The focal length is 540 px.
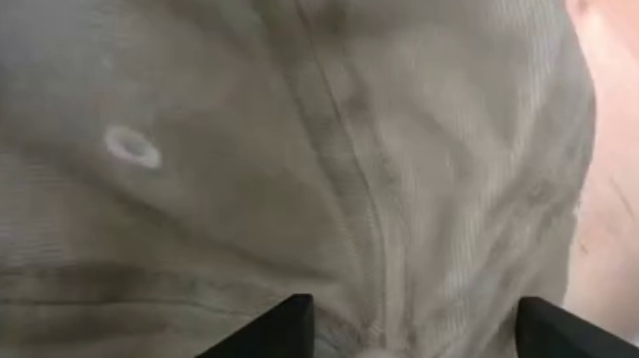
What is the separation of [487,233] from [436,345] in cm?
2.8

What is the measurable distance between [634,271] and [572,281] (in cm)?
2.6

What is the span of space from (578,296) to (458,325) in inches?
5.02

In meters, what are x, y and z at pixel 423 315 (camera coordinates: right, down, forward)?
(0.024, 0.031, 0.118)

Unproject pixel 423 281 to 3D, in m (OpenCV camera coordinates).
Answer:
(0.024, 0.023, 0.119)

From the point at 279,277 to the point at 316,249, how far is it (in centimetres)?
1.1

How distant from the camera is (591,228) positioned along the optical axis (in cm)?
21.7

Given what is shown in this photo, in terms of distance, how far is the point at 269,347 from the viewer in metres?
0.08

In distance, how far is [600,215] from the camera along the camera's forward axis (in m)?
0.22

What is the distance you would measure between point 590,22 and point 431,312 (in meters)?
0.20

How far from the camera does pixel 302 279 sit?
12.9 cm

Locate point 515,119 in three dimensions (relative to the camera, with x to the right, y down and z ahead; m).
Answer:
(0.044, -0.013, 0.118)

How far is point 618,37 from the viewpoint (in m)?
0.23

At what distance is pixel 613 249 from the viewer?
0.21 m

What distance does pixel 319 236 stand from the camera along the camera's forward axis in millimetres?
130

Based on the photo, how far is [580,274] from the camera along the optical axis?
0.707 ft

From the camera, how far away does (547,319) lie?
87 millimetres

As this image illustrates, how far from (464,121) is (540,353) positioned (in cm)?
5.5
